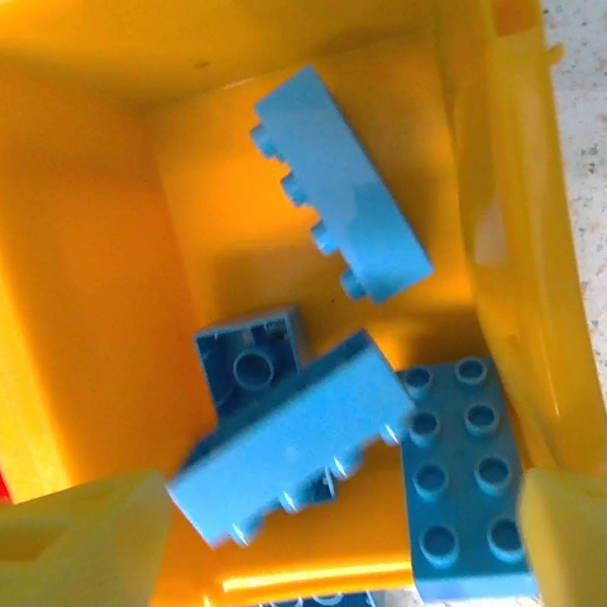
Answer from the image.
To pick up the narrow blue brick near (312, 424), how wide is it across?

2.5 centimeters

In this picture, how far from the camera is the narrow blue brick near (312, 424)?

12.0 centimeters

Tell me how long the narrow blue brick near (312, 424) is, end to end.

6.3 centimeters

